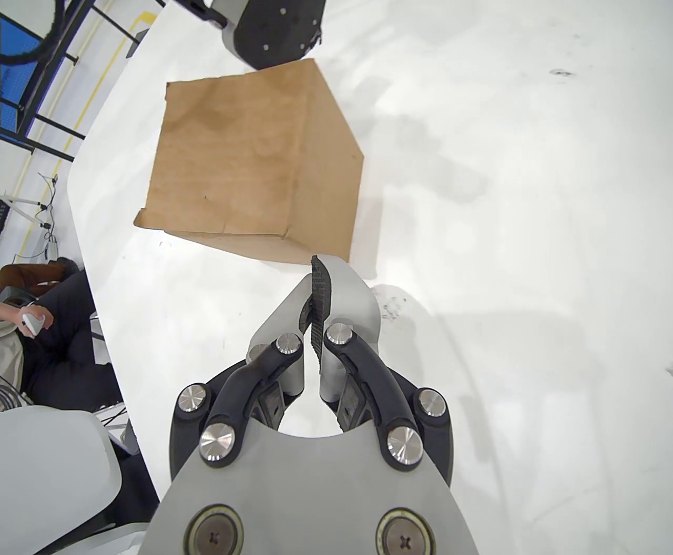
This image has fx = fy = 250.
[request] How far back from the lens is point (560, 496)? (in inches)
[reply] 4.0 inches
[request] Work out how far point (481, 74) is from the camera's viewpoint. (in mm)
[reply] 145 millimetres
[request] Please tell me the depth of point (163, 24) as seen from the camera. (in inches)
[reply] 14.7 inches
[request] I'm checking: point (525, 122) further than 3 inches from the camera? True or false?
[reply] true
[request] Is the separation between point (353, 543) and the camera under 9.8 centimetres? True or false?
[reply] true
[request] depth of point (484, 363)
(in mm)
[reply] 125 millimetres
